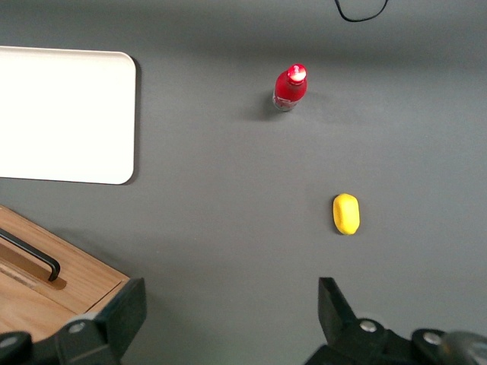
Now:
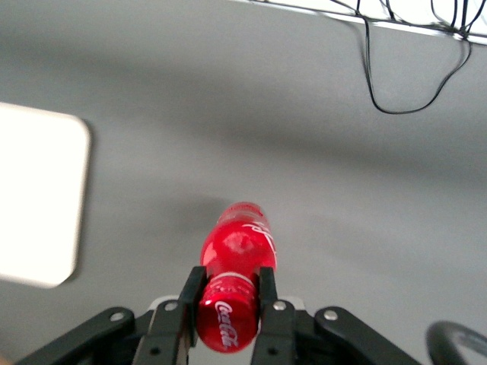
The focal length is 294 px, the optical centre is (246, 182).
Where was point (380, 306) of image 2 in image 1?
[367, 165]
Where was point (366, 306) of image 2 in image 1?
[357, 167]
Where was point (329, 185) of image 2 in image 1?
[317, 79]
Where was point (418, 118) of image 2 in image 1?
[374, 21]
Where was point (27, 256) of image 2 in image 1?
[98, 168]
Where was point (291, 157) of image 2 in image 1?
[287, 62]
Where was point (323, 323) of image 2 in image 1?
on the gripper
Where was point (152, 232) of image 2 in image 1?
[191, 133]
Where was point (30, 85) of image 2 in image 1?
[86, 36]
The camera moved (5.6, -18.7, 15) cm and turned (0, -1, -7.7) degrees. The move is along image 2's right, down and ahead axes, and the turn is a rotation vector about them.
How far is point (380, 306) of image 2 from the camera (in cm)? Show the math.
Same point in image 1: (367, 165)
Lens distortion: small
Without the rotation = (367, 165) rotated by (0, 1, 7.7) degrees = (374, 182)
Shift in y = 182 - 306 = -124 px
Pixels from centre = 182 - 182 = 0 px
Depth = (focal length * move down - pixels from centre * move ahead) / shift = (294 * (-18.7) - 0 * 15) / (-124) = (-5497.8 - 0) / (-124) = -5497.8 / (-124) = 44.3 cm
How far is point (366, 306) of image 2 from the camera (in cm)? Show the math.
Same point in image 1: (357, 167)
Lens distortion: small
Without the rotation = (357, 167) rotated by (0, 1, 7.7) degrees = (364, 182)
Shift in y = 182 - 306 = -124 px
Pixels from centre = 182 - 182 = 0 px
Depth = (focal length * move down - pixels from centre * move ahead) / shift = (294 * (-18.7) - 0 * 15) / (-124) = (-5497.8 - 0) / (-124) = -5497.8 / (-124) = 44.3 cm
